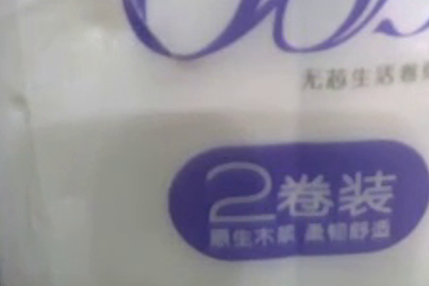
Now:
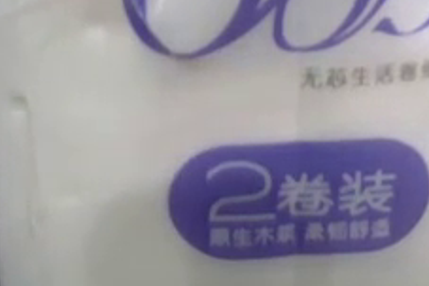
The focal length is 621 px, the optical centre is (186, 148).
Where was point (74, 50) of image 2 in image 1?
moved
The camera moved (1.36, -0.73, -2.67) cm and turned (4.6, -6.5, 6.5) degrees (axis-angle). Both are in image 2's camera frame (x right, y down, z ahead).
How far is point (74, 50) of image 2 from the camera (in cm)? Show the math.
In image 1: it moved, so can't triangulate
Depth by eye ≈ 6.5 cm
